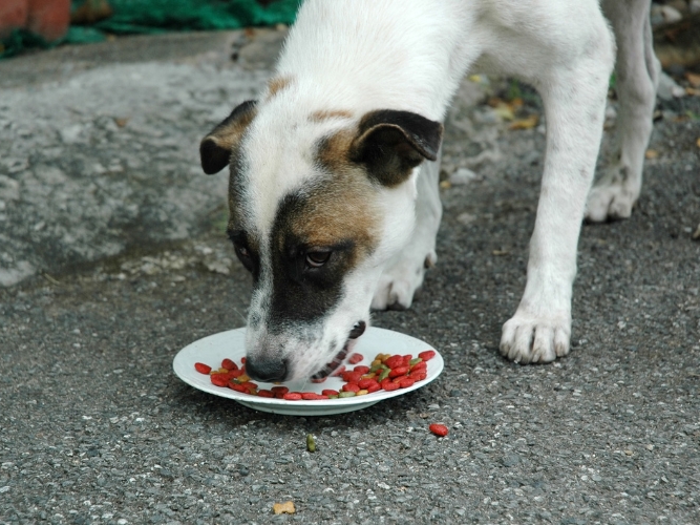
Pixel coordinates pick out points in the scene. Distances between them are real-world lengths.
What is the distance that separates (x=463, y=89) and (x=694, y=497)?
4808mm

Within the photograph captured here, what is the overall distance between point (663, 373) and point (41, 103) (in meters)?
4.03

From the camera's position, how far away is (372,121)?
10.6ft

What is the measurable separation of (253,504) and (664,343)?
6.35 ft

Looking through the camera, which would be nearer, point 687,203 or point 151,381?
point 151,381

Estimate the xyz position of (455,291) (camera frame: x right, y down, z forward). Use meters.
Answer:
(0.51, 0.14, 4.60)

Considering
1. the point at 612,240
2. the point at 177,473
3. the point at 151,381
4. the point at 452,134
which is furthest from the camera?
the point at 452,134

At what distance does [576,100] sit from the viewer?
154 inches

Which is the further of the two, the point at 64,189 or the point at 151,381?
the point at 64,189

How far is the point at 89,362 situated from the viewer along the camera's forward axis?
391 centimetres

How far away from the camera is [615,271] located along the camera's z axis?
4.67 m

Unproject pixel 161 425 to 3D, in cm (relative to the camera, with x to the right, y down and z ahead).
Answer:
(-66, 57, 331)

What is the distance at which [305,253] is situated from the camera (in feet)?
10.5

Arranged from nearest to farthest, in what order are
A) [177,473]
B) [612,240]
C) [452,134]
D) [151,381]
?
[177,473], [151,381], [612,240], [452,134]

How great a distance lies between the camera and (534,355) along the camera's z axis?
372 cm

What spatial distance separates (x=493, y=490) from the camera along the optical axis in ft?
9.35

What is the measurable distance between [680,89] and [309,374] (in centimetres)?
510

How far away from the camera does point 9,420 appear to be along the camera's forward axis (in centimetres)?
337

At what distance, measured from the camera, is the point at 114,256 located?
5062 millimetres

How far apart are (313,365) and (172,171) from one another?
8.81 ft

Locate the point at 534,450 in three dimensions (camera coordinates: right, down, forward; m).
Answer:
(0.59, 0.61, 3.08)

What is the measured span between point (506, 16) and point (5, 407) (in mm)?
2418

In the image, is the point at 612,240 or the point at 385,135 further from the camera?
the point at 612,240
